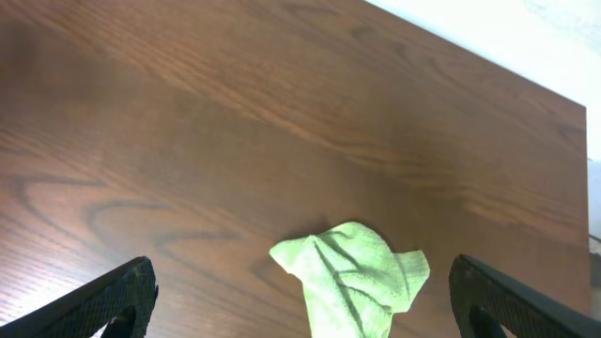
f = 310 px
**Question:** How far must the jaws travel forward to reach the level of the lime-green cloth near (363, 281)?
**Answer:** The lime-green cloth near (363, 281): 23.4 centimetres.

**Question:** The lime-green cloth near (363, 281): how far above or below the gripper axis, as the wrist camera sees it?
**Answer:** Estimate: 23.4 centimetres down.

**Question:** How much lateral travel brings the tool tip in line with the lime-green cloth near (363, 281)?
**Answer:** Probably 8.6 centimetres right.

